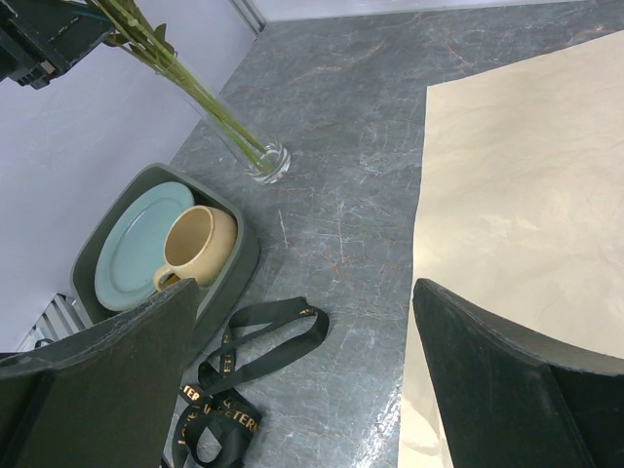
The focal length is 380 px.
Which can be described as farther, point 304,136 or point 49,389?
point 304,136

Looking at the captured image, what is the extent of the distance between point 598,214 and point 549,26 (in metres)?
0.257

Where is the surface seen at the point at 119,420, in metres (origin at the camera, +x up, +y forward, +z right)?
(-0.043, 0.088, -0.045)

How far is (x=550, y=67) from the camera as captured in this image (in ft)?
1.366

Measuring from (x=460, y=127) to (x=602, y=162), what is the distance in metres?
0.146

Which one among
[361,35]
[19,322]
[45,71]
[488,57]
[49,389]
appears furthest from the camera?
[19,322]

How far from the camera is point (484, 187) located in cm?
39.2

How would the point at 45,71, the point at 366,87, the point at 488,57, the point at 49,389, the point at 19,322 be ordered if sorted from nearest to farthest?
the point at 49,389 < the point at 45,71 < the point at 488,57 < the point at 366,87 < the point at 19,322

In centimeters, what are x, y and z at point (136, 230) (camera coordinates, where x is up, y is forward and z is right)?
(0.8, 64.4, -29.6)

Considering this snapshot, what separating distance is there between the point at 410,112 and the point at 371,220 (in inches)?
6.28

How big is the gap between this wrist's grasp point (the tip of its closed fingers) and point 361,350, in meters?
0.262

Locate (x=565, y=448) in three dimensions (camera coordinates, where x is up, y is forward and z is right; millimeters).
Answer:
(-37, 65, 44)

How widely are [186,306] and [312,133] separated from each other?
481 mm

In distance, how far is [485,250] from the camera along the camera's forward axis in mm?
363

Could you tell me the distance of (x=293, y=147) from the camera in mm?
586

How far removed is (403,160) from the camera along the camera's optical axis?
467mm

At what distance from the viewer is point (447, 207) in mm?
404

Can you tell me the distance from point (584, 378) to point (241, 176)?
0.598 meters

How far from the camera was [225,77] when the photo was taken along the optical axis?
83.9 cm

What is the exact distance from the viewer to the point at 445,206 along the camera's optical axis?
1.331 ft

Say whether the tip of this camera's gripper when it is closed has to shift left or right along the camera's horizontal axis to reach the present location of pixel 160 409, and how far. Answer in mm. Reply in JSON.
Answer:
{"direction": "left", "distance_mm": 42}

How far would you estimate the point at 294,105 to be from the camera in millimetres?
633

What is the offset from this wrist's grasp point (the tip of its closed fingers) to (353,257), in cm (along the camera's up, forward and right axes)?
(-0.6, 29.2, 5.1)

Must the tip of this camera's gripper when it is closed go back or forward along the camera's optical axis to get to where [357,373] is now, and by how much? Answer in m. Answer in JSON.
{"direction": "forward", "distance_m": 0.228}

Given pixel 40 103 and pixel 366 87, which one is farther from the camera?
pixel 40 103

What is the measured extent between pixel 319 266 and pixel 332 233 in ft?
0.148
